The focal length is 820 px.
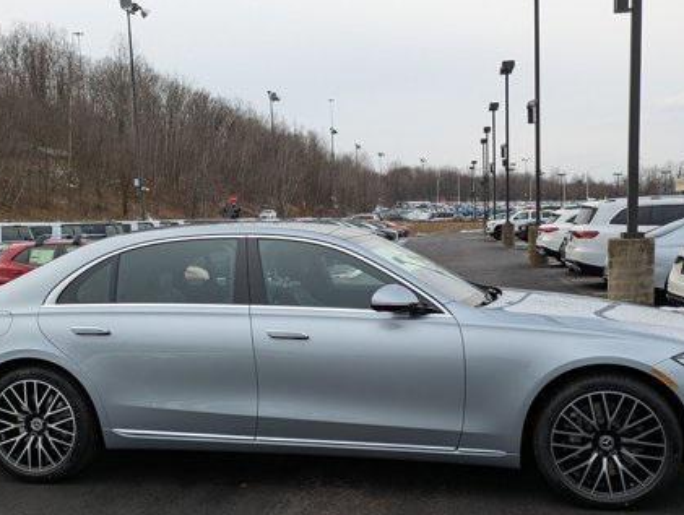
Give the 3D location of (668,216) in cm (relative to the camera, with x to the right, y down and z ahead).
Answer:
(633, -78, 1602)

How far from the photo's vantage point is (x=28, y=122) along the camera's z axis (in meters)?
53.4

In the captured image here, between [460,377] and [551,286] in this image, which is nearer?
[460,377]

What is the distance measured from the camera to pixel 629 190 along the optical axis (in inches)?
465

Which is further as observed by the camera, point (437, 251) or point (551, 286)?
point (437, 251)

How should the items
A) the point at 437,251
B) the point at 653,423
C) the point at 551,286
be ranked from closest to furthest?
the point at 653,423 < the point at 551,286 < the point at 437,251

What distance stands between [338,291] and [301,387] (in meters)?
0.59

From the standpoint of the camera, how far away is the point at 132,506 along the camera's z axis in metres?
4.57

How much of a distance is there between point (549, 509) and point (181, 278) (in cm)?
250

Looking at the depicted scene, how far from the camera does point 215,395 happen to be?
468 cm

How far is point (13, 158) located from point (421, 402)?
167 feet

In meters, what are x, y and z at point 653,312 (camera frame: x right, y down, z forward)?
(1.93, 0.34, 5.09)

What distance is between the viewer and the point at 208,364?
4671mm

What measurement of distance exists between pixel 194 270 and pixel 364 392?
130 centimetres

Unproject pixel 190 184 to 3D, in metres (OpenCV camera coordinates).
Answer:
(-12.38, -5.95, 67.69)

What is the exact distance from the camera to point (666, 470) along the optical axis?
14.0 ft

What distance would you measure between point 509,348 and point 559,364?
0.27 meters

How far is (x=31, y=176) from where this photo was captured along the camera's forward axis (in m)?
51.9

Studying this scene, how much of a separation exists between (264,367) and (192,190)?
6424cm

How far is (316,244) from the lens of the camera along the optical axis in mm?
4861

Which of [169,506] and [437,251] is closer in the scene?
[169,506]

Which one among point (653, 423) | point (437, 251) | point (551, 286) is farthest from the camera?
point (437, 251)

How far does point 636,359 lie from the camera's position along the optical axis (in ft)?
14.0
